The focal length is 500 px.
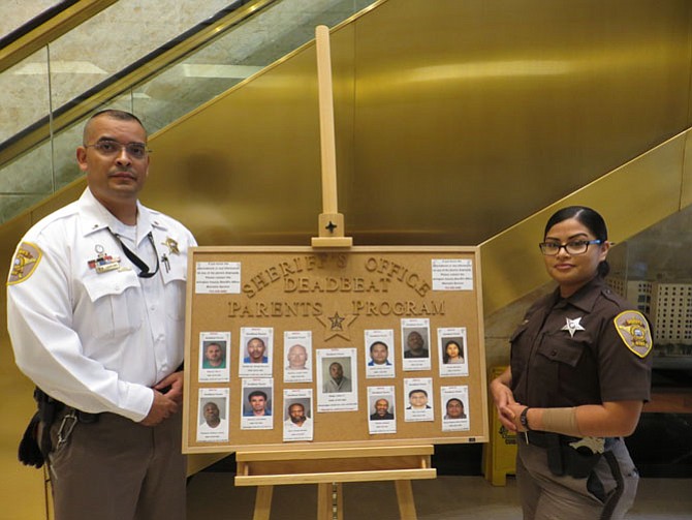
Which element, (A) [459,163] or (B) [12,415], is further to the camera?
(A) [459,163]

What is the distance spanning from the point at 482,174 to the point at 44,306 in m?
2.14

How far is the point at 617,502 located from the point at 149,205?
7.33ft

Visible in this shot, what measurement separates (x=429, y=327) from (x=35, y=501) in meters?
1.98

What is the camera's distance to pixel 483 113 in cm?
270

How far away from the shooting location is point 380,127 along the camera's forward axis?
2654 millimetres

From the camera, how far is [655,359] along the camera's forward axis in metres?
3.24

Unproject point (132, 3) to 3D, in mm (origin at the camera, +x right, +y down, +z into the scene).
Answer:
(-1024, -1230, 2422)

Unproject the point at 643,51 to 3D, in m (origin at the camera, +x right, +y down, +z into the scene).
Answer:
(1.59, -1.12, 2.70)

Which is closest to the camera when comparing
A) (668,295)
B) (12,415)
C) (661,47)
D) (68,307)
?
(68,307)

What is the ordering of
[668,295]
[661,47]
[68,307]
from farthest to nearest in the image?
[668,295] → [661,47] → [68,307]

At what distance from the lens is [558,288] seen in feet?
5.59

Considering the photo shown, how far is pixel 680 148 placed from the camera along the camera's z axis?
2.56 m

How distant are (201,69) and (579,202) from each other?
2.01 meters

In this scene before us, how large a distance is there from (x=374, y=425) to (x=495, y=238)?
4.49 ft

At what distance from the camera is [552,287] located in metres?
3.39

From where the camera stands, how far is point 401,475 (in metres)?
1.57

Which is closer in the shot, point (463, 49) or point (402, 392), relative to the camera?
point (402, 392)

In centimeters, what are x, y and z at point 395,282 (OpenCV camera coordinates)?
(16, 8, 168)

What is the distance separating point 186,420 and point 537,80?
7.80 feet

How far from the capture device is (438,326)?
1677 millimetres

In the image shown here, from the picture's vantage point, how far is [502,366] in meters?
3.21
